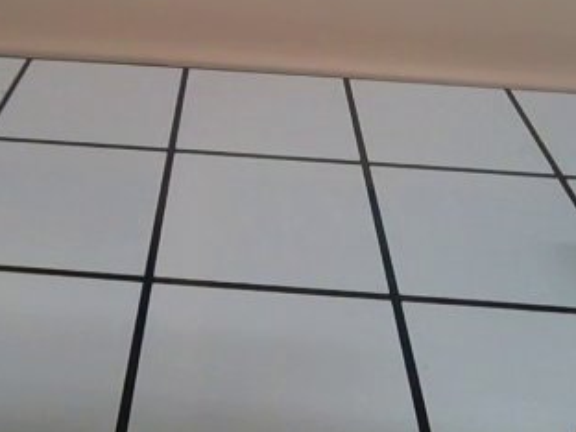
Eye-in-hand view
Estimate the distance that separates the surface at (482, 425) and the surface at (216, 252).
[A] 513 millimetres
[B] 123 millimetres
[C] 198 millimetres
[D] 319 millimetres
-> [B] 123 millimetres
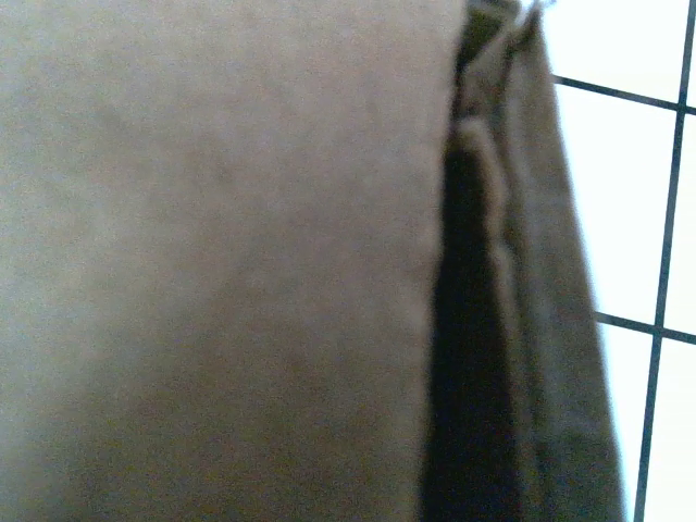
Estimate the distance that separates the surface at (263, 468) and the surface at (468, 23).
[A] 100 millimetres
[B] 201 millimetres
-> [B] 201 millimetres
